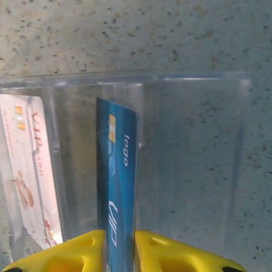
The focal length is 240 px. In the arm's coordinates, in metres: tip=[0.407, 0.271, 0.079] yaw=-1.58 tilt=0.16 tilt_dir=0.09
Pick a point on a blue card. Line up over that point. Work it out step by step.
Blue card: at (117, 161)
Going straight down, the gripper lands at: (120, 228)
Gap right in the image ≈ -0.001 m
Gap up in the image ≈ 0.028 m
Image right, in the arm's axes = (cos(yaw), sin(yaw)) = (cos(-1.58), sin(-1.58)) = (-0.009, -1.000)
Image up, in the arm's axes = (-sin(yaw), cos(yaw)) = (1.000, -0.009)
Move = gap right × image right + gap up × image up = -0.001 × (-0.009, -1.000) + 0.028 × (1.000, -0.009) = (0.028, 0.001) m
Target = tip + move = (0.407, 0.271) + (0.028, 0.001) = (0.435, 0.272) m
Distance to move = √(0.028² + 0.001²) = 0.028 m
Lined up before moving (within 0.02 m)? 0.028 ≥ 0.02, so no
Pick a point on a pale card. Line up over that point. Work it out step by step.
Pale card: at (25, 161)
Going straight down, the gripper lands at: (120, 228)
Gap right in the image ≈ -0.050 m
Gap up in the image ≈ 0.019 m
Image right, in the arm's axes = (cos(yaw), sin(yaw)) = (cos(-1.58), sin(-1.58)) = (-0.009, -1.000)
Image up, in the arm's axes = (-sin(yaw), cos(yaw)) = (1.000, -0.009)
Move = gap right × image right + gap up × image up = -0.050 × (-0.009, -1.000) + 0.019 × (1.000, -0.009) = (0.019, 0.050) m
Target = tip + move = (0.407, 0.271) + (0.019, 0.050) = (0.426, 0.321) m
Distance to move = √(0.019² + 0.050²) = 0.053 m
Lined up before moving (within 0.02 m)? 0.053 ≥ 0.02, so no
